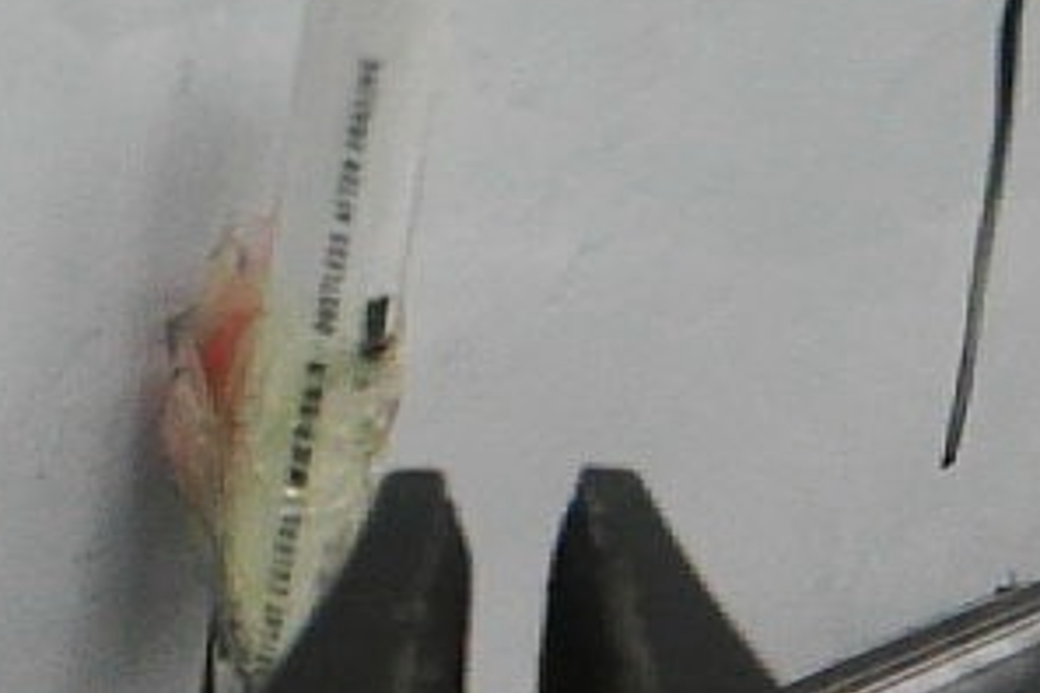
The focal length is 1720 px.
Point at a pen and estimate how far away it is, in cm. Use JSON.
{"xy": [344, 243], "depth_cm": 18.0}
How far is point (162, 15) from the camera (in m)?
0.180
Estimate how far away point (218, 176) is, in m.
0.190
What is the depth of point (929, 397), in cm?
28.1
